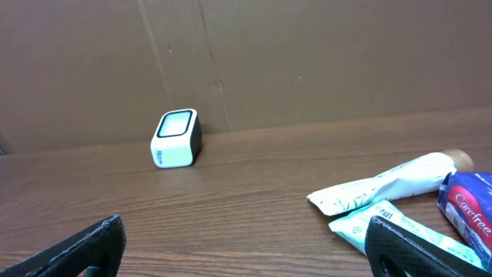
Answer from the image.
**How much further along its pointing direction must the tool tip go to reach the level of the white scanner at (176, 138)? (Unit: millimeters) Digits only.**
399

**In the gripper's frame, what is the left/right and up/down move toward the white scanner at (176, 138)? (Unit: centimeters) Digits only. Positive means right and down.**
(-14.3, 14.7)

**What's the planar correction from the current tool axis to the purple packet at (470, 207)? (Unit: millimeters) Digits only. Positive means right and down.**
(226, 95)

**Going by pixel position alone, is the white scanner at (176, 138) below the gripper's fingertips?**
No.

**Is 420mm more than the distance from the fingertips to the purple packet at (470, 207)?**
Yes.

